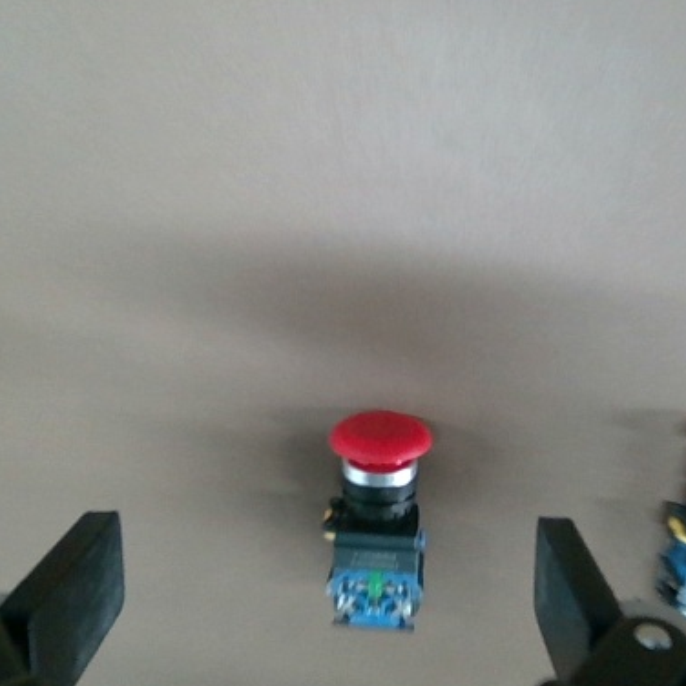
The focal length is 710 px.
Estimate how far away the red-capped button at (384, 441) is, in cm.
27.1
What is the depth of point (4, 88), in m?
0.28
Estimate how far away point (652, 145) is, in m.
0.27
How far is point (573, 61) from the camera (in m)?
0.27
